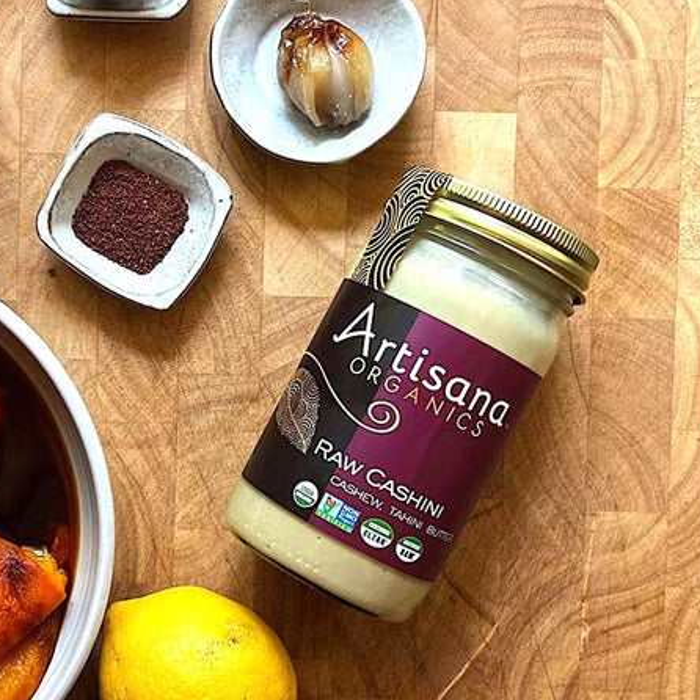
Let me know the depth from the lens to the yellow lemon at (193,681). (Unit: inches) It's 22.7 inches away.
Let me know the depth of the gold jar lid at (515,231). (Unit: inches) It's 22.7 inches away.
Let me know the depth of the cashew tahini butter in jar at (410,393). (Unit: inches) It's 22.7 inches away.
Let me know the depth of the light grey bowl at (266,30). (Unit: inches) It's 25.3 inches away.
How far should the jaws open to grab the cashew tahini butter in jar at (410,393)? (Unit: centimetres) Maybe 7.3 centimetres.
